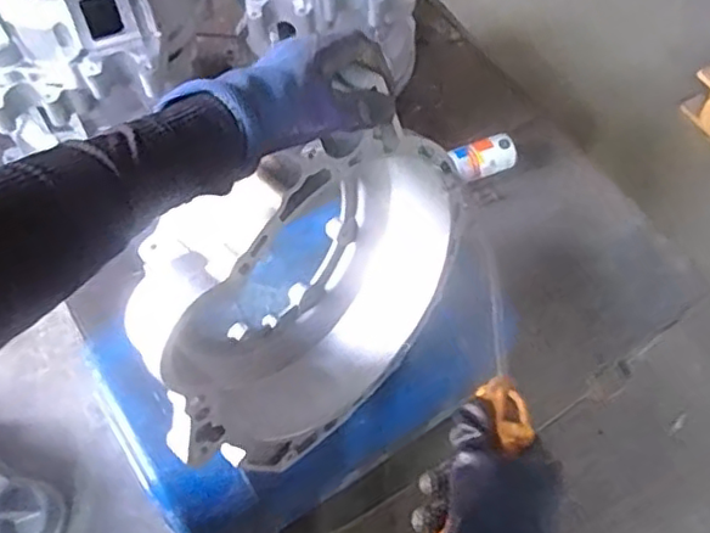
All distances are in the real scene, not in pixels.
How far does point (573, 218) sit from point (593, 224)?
0.035m

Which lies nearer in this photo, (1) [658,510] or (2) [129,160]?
(2) [129,160]

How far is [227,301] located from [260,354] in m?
0.099

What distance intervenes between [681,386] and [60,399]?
1.241 metres

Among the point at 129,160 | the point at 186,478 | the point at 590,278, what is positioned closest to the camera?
the point at 129,160

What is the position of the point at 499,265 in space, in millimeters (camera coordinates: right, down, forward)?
(233, -1, 1149)

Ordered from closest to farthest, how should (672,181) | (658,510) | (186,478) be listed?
(186,478) → (658,510) → (672,181)

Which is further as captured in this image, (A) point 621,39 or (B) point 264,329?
(A) point 621,39

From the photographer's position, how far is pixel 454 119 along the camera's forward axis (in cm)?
130.7

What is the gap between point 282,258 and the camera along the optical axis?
0.885 meters

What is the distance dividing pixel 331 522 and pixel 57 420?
1.310 feet

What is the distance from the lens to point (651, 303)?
3.613 feet

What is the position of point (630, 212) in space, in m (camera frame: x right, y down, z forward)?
(0.465, -0.092, 1.188)

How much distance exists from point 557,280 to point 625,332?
0.432 feet

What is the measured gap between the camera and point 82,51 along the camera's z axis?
0.945 m

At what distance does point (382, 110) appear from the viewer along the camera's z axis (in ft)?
1.712

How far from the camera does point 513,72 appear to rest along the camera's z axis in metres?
2.184

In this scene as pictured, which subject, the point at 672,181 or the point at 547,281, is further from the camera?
the point at 672,181

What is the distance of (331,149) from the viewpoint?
53.8 cm

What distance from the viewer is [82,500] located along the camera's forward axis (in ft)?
3.131

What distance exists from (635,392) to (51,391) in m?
1.142

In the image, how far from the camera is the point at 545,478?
1.354ft

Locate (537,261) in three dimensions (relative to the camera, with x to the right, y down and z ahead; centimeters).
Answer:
(29.7, -0.9, 115.0)
